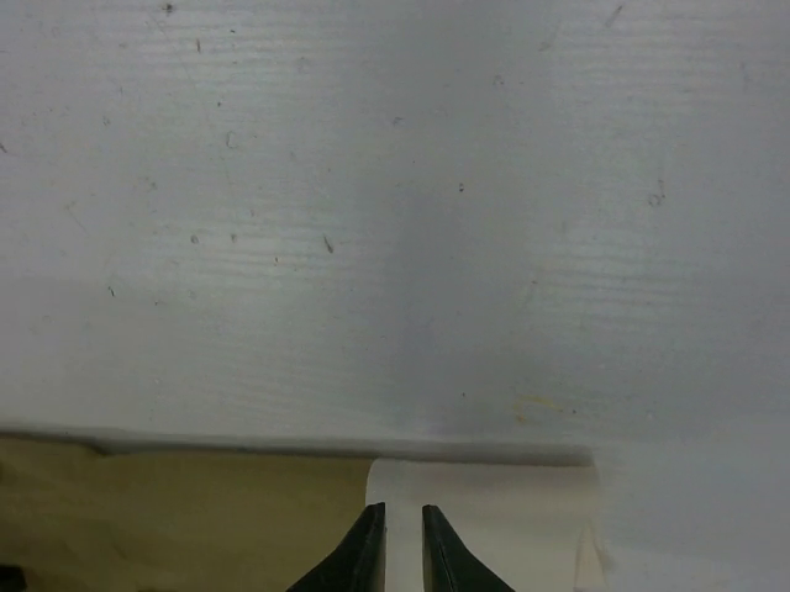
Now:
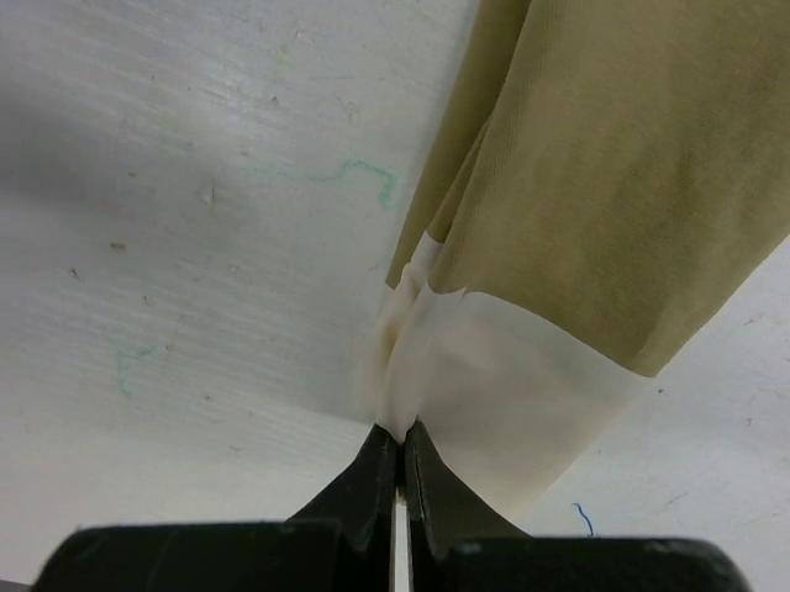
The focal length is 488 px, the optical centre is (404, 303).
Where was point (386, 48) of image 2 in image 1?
[80, 421]
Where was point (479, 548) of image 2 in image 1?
on the gripper
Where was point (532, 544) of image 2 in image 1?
on the gripper
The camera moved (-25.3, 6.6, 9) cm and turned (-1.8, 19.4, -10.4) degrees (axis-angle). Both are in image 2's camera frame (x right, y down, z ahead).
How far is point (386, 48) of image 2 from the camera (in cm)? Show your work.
In image 1: (80, 421)
Lens distortion: small
Corrected for the turn = (80, 421) rotated by (1.8, -19.4, 10.4) degrees = (-263, 345)
Disparity in x = -263 - 386 = -649 px
Pixels from centre = -263 - 404 = -667 px
Depth = (focal length * move right - pixels from centre * move ahead) / disparity = (488 * (-25.3) - (-667) * 9) / (-649) = (-12346.4 - (-6003)) / (-649) = -6343.4 / (-649) = 9.8 cm
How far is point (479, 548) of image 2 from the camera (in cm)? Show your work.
In image 1: it moves with the camera, so can't triangulate
Estimated depth ≈ 3.4 cm
